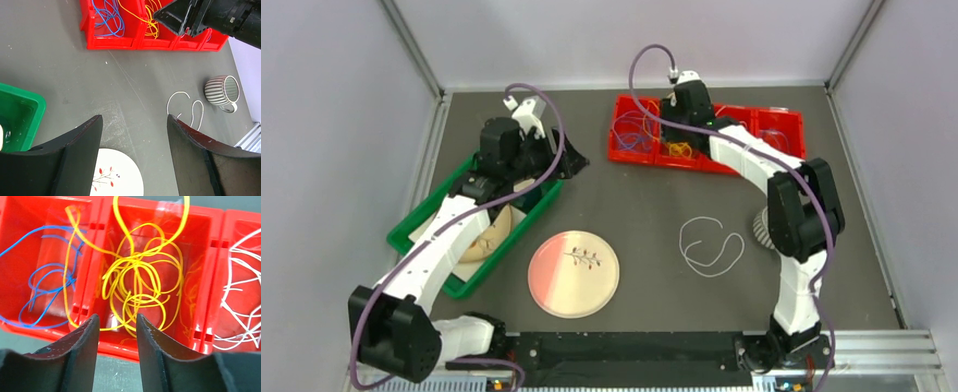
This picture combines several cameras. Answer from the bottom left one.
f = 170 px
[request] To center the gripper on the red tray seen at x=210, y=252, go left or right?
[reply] Right, no doubt.
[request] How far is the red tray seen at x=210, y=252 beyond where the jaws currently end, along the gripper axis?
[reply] About 5.4cm, forward only.
